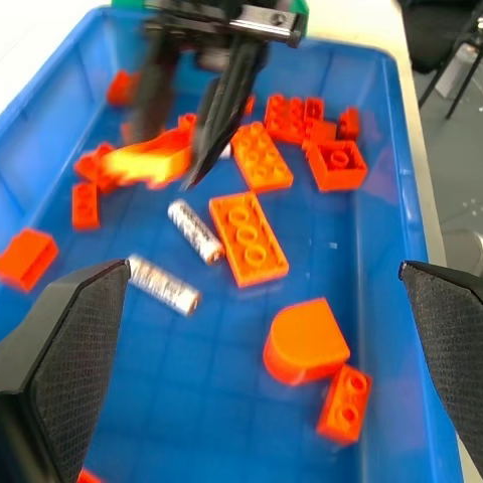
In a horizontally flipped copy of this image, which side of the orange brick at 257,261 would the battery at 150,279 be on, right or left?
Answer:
right
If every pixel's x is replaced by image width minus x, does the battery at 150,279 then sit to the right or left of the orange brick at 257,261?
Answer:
right
